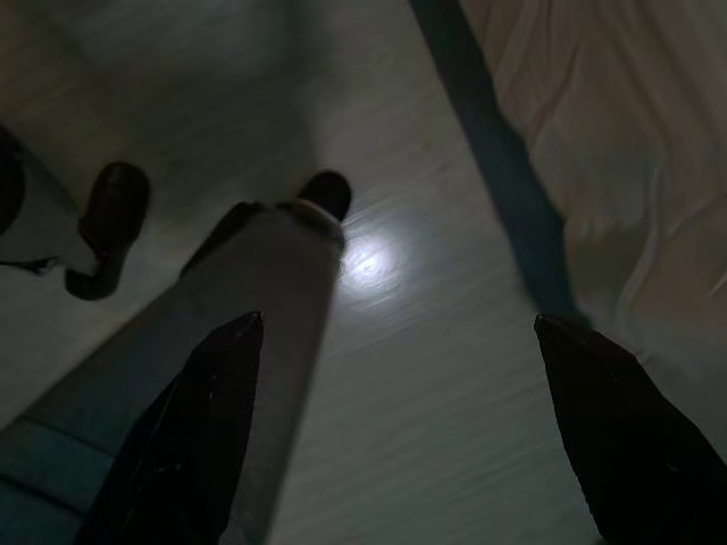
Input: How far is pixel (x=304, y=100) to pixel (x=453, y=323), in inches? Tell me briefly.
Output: About 14.2 inches, straight-line.
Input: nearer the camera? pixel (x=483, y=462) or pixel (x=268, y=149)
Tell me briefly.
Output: Going with pixel (x=268, y=149).
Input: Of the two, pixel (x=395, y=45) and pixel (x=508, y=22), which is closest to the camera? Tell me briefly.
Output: It looks like pixel (x=508, y=22) is nearer.
